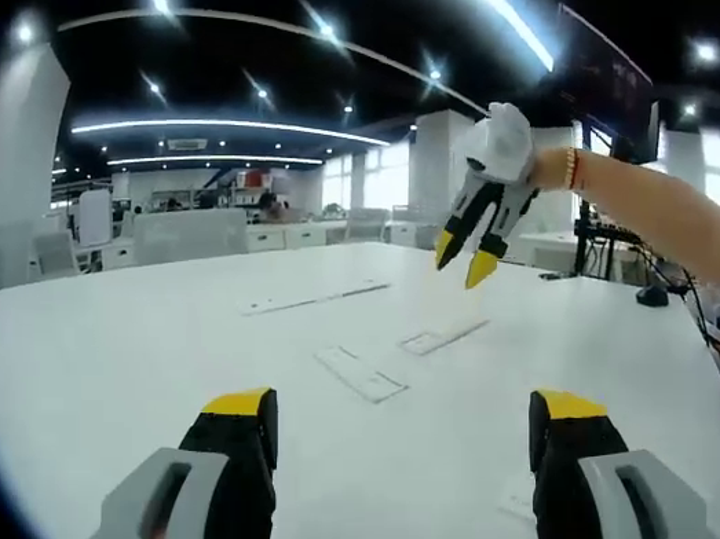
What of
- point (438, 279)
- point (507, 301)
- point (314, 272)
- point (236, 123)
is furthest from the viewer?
point (236, 123)

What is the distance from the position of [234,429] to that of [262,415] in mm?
15

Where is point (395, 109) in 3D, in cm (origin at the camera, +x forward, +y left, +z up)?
(445.3, -54.1, 277.1)

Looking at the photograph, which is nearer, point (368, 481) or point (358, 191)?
point (368, 481)

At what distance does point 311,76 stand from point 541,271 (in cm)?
400.1

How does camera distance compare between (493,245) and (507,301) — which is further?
(507,301)

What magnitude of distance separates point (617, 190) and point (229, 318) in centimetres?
51.7

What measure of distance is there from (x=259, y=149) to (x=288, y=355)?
6118mm

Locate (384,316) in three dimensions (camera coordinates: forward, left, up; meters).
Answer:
(0.411, -0.035, -0.068)

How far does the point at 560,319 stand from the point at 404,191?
518.7 centimetres

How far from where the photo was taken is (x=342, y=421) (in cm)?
19.0

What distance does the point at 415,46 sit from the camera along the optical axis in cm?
256.6

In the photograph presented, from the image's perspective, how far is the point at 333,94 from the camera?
12.999 ft

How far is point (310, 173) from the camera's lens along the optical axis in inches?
227.42

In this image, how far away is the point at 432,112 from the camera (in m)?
4.329

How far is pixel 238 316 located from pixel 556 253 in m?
2.187

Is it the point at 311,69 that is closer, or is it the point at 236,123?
the point at 311,69

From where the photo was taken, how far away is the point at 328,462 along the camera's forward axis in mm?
149

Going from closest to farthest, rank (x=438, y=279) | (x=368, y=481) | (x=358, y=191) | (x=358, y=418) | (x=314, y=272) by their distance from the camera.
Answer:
(x=368, y=481) < (x=358, y=418) < (x=438, y=279) < (x=314, y=272) < (x=358, y=191)

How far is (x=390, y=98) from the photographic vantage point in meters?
4.068

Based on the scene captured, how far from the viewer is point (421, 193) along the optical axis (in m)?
4.406

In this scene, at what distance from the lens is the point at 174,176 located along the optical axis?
505.9 cm

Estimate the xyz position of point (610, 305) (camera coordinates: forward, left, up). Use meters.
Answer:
(0.403, -0.479, -0.071)
